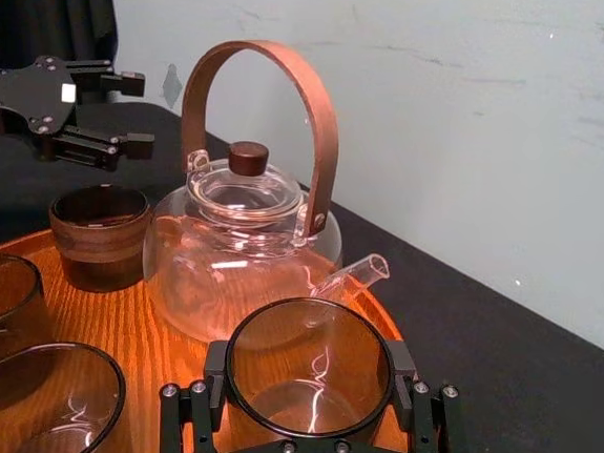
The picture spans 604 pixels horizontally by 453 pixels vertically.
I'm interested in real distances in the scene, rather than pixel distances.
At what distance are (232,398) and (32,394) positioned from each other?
112 mm

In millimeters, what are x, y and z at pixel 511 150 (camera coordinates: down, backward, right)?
(-64, -353, 177)

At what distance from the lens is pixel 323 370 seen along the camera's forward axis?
19.7cm

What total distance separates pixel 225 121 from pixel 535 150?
44.5cm

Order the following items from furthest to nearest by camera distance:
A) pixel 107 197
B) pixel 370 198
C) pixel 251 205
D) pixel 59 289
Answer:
pixel 370 198 > pixel 107 197 > pixel 59 289 > pixel 251 205

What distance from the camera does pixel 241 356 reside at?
0.18 metres

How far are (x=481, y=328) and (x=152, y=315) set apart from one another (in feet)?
0.83

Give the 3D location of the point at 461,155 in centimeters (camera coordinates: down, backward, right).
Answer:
(-6.6, -38.5, 14.7)

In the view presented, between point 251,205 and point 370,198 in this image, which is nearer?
point 251,205

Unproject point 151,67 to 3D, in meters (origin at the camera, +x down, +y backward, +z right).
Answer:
(-0.302, -0.778, -0.286)

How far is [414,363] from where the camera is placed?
0.954 feet

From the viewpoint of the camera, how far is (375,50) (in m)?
0.42

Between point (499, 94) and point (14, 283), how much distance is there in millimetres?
383

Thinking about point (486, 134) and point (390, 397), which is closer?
point (390, 397)

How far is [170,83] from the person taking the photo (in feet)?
2.44

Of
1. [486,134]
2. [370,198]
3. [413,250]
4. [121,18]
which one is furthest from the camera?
[121,18]

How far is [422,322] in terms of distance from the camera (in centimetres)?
33.0

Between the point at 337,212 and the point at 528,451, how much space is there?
301 mm

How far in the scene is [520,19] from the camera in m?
0.32

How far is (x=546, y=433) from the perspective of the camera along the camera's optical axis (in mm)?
253

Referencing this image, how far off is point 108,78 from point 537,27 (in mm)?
335

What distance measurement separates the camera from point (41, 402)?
20.0 centimetres

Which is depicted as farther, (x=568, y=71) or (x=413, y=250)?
(x=413, y=250)
